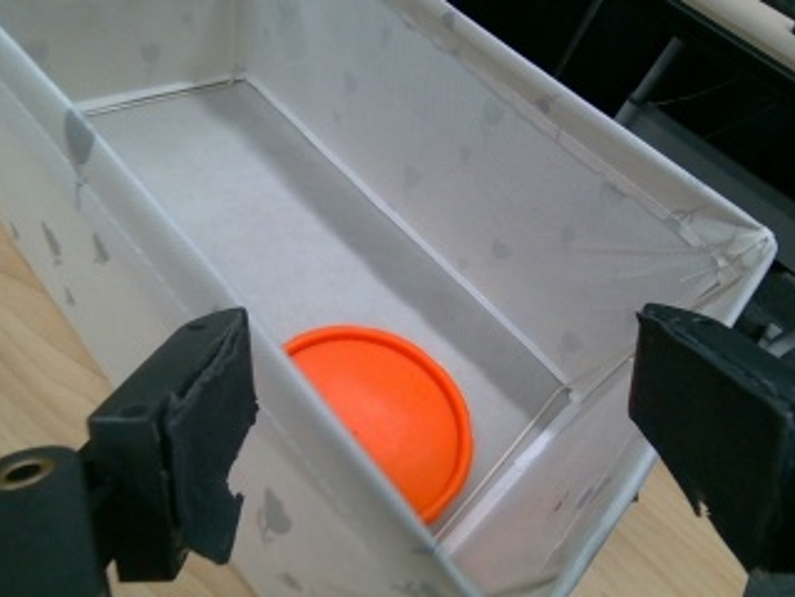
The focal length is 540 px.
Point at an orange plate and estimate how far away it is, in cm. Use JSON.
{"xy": [391, 391], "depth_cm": 36.8}
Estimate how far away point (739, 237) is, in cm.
31.2
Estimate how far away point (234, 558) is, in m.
0.28
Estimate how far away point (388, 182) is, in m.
0.49
